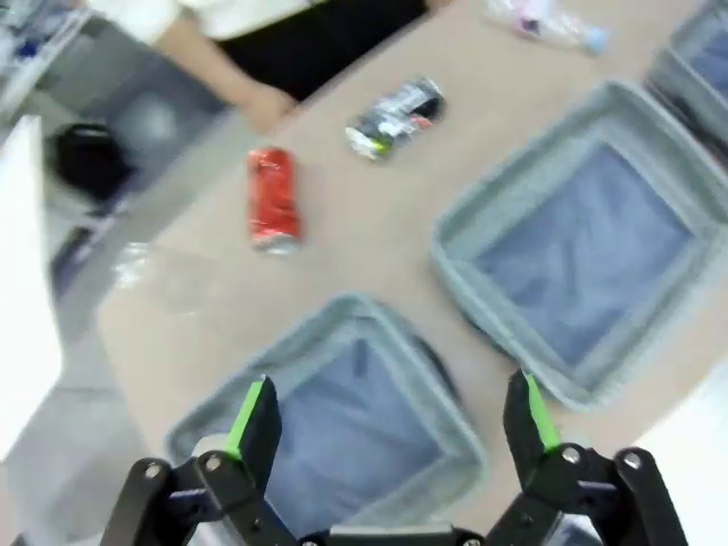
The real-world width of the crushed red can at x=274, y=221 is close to six centimetres.
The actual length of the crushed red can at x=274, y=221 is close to thirteen centimetres.
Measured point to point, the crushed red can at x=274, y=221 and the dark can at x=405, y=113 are twenty centimetres apart.
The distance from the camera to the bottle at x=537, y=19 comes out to forty-two centimetres.
